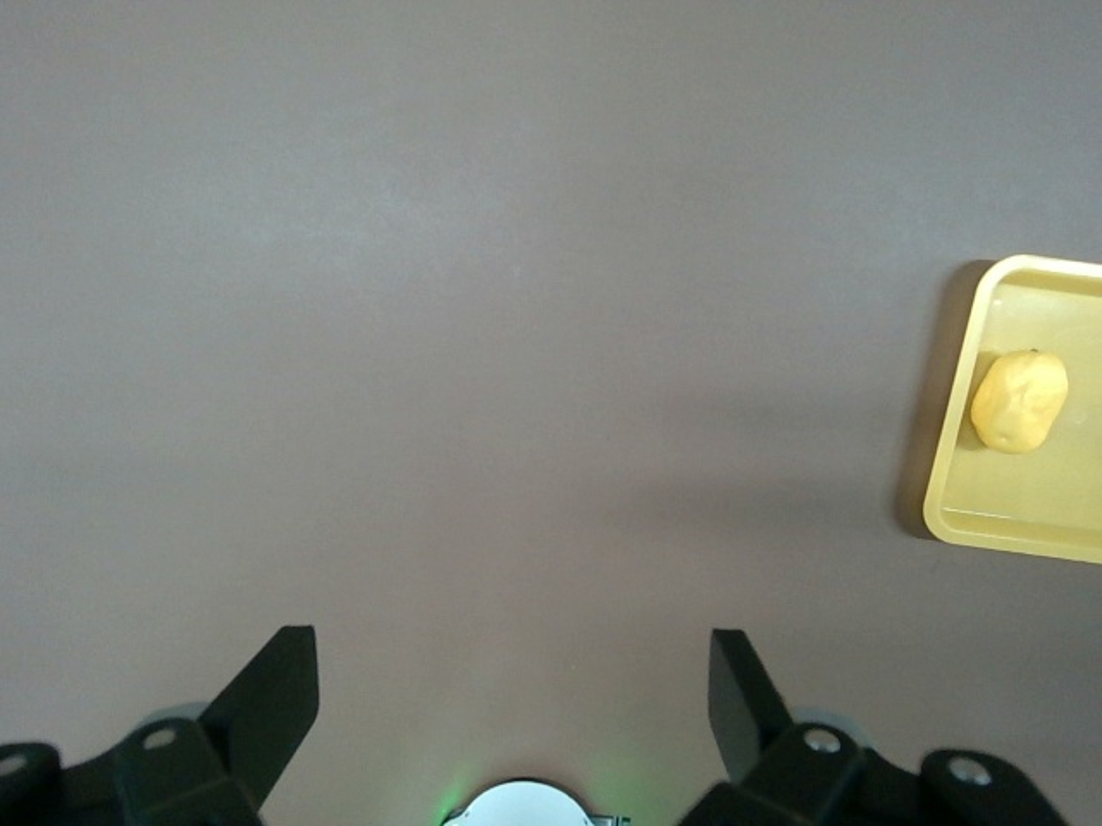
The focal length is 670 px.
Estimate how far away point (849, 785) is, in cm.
9.6
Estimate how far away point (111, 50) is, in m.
0.593
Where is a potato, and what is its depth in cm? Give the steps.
Pixel: (1021, 401)
Opposite edges: (993, 450), (1042, 353)
Span in the image = √((1042 - 993)² + (450 - 353)²) = 109 px
Physical span ≈ 9.0 cm
Depth = focal length × physical span / span in the image = 670 × 9.0 / 109 = 55.3 cm
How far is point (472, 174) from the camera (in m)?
0.594
